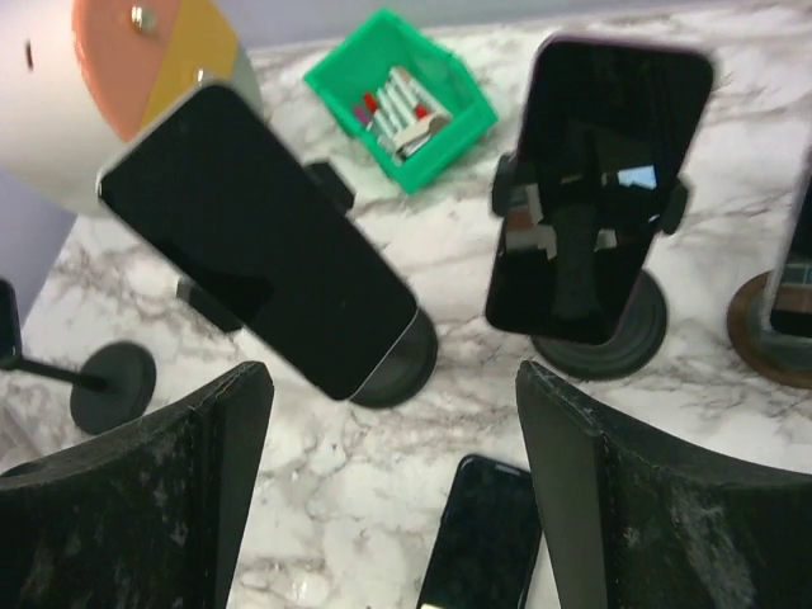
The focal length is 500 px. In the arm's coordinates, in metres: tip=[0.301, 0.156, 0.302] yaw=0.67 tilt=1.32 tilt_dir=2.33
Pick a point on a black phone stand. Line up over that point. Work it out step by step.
Black phone stand: at (779, 358)
Where the gripper would land: (522, 475)
Error right in the image ≈ 0.193 m
Error up in the image ≈ 0.068 m
Image right, in the arm's axes = (cos(yaw), sin(yaw)) = (cos(0.67), sin(0.67)) = (0.784, 0.621)
Image up, in the arm's axes = (-sin(yaw), cos(yaw)) = (-0.621, 0.784)
Move = error right × image right + error up × image up = 0.193 × (0.784, 0.621) + 0.068 × (-0.621, 0.784) = (0.109, 0.173) m
Target = tip + move = (0.301, 0.156) + (0.109, 0.173) = (0.410, 0.329) m
Length of the move = √(0.109² + 0.173²) = 0.204 m
Lined up to begin with (within 0.02 m)? 0.204 ≥ 0.02, so no
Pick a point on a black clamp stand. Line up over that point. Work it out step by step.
Black clamp stand: at (404, 371)
Where the gripper would land: (522, 475)
Error right in the image ≈ -0.092 m
Error up in the image ≈ 0.091 m
Image right, in the arm's axes = (cos(yaw), sin(yaw)) = (cos(0.67), sin(0.67)) = (0.784, 0.621)
Image up, in the arm's axes = (-sin(yaw), cos(yaw)) = (-0.621, 0.784)
Move = error right × image right + error up × image up = -0.092 × (0.784, 0.621) + 0.091 × (-0.621, 0.784) = (-0.129, 0.014) m
Target = tip + move = (0.301, 0.156) + (-0.129, 0.014) = (0.172, 0.170) m
Length of the move = √((-0.129)² + 0.014²) = 0.130 m
Lined up to begin with (within 0.02 m)? 0.130 ≥ 0.02, so no
